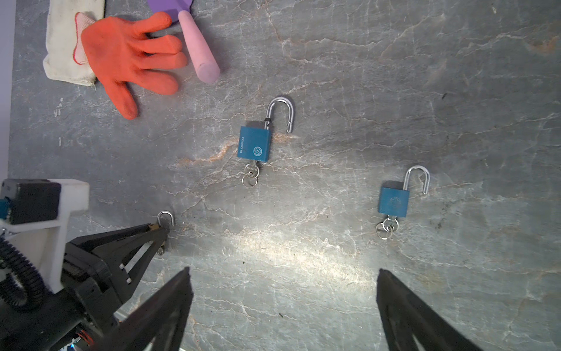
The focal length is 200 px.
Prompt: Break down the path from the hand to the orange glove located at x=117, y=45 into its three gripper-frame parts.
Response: Should be 22.6 centimetres left, 10.8 centimetres up and 25.6 centimetres forward.

